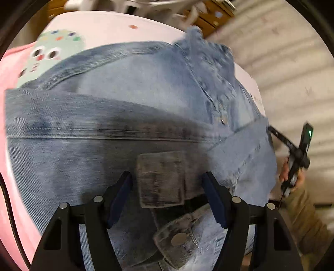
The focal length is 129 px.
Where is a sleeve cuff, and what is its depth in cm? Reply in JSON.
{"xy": [162, 179], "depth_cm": 10.7}
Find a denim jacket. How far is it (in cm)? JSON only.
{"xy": [117, 108], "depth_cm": 11.3}
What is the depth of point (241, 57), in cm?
55.1
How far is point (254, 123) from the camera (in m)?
0.275
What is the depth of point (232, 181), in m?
0.180
